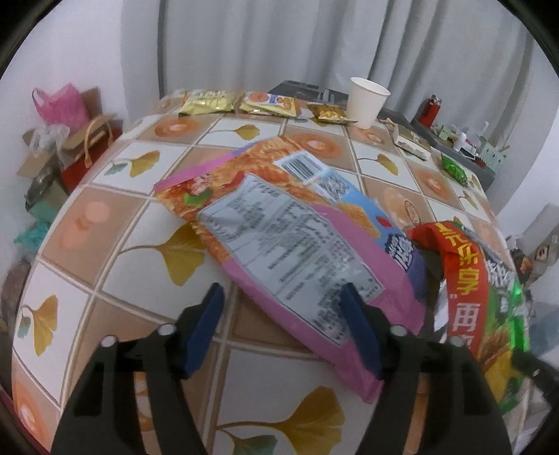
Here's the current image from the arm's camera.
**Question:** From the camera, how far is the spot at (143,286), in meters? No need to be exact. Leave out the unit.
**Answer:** 0.12

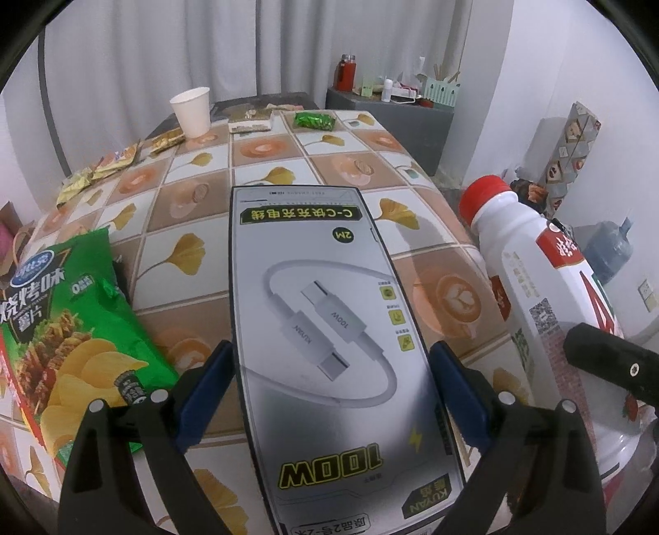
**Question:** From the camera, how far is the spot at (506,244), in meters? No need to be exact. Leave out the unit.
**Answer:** 0.11

